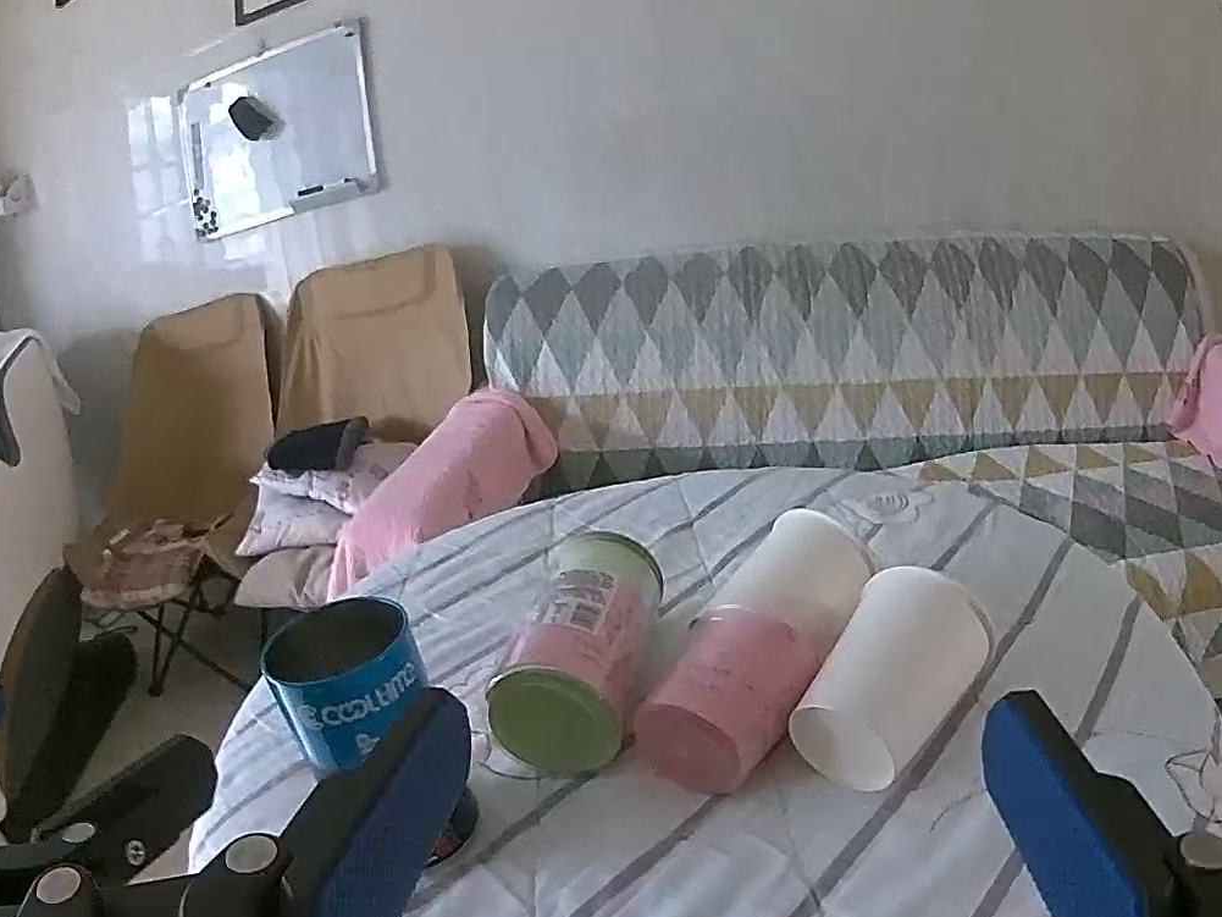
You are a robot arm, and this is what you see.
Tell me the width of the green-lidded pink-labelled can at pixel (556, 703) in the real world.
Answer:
The estimated width of the green-lidded pink-labelled can at pixel (556, 703) is 5.6 cm.
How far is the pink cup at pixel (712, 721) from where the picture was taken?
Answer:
In this image, the depth of the pink cup at pixel (712, 721) is roughly 29.7 cm.
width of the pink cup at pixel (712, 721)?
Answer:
From the image, the width of the pink cup at pixel (712, 721) is estimated at 5.5 cm.
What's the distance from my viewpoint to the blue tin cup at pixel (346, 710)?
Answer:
From where the picture was taken, the blue tin cup at pixel (346, 710) is about 24.3 cm away.
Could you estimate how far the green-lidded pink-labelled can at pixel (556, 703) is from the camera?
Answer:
The green-lidded pink-labelled can at pixel (556, 703) lies at roughly 31.4 cm from the camera.
